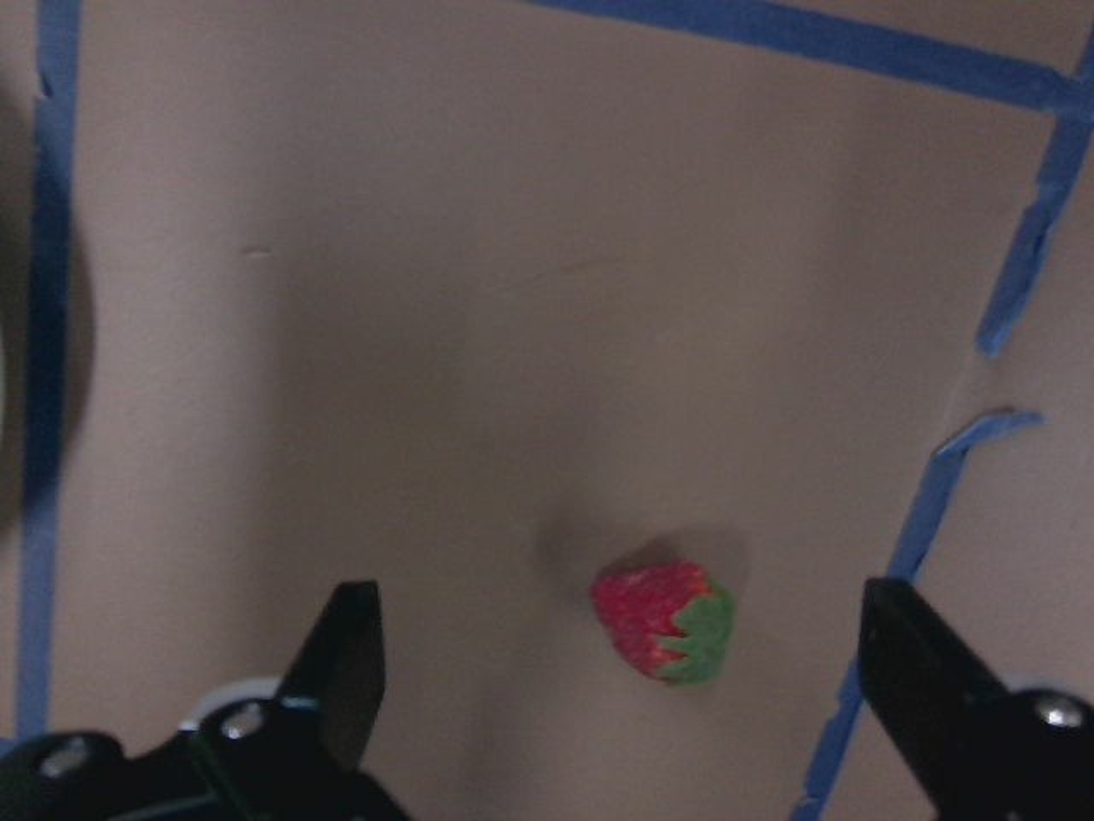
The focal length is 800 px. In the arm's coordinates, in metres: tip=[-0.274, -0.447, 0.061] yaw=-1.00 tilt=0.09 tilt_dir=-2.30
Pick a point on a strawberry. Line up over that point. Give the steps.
Strawberry: at (667, 616)
Where the gripper would land: (602, 487)
Error right in the image ≈ 0.015 m
Error up in the image ≈ -0.023 m
Image right, in the arm's axes = (cos(yaw), sin(yaw)) = (cos(-1.00), sin(-1.00)) = (0.540, -0.841)
Image up, in the arm's axes = (-sin(yaw), cos(yaw)) = (0.841, 0.540)
Move = error right · image right + error up · image up = 0.015 · (0.540, -0.841) + (-0.023) · (0.841, 0.540) = (-0.011, -0.025) m
New position = tip + move = (-0.274, -0.447) + (-0.011, -0.025) = (-0.285, -0.472) m
Length of the move = √((-0.011)² + (-0.025)²) = 0.027 m
Lined up before the move (within 0.02 m)? 0.027 ≥ 0.02, so no
